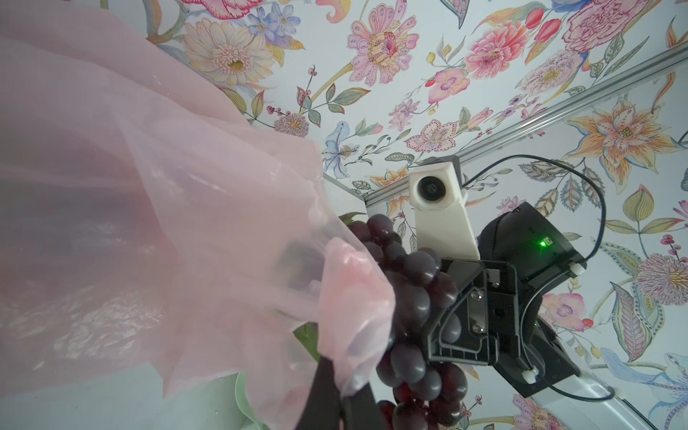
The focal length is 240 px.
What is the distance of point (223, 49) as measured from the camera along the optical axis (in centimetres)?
40.0

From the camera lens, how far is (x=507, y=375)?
241mm

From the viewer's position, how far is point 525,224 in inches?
9.00

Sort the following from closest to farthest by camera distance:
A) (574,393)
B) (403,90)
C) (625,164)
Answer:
1. (574,393)
2. (403,90)
3. (625,164)

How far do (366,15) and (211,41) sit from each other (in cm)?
25.7

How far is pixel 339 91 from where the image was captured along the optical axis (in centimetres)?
53.2

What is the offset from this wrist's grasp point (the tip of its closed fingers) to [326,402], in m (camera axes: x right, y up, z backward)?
(-0.003, 0.000, 0.026)

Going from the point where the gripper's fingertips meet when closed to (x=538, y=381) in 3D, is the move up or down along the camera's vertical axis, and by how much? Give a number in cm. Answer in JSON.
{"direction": "down", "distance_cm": 10.8}

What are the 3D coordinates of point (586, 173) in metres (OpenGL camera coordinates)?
(0.665, 0.090, -0.652)

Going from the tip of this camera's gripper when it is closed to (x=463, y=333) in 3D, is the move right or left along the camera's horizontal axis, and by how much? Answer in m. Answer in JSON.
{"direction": "right", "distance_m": 0.085}

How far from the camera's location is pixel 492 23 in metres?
0.461

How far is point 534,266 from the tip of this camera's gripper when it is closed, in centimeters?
22.3

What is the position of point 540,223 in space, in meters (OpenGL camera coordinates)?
(0.183, -0.012, -0.220)

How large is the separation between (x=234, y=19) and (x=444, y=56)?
15.96 inches

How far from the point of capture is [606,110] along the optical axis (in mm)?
656

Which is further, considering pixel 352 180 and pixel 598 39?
pixel 352 180

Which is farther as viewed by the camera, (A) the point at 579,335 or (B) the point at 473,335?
(A) the point at 579,335

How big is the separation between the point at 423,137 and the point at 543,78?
1.000ft

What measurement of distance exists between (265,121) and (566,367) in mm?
598

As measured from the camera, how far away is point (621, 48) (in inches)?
22.41

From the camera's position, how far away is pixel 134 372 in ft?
0.746

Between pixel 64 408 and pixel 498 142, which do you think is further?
pixel 498 142

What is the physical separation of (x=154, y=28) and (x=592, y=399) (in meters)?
0.679

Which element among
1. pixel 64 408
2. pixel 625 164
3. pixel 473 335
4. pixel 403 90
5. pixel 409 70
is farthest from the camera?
pixel 625 164

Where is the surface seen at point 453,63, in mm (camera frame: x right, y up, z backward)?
(246, 297, -525)

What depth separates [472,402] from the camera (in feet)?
2.201

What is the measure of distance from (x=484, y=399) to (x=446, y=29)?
0.849 m
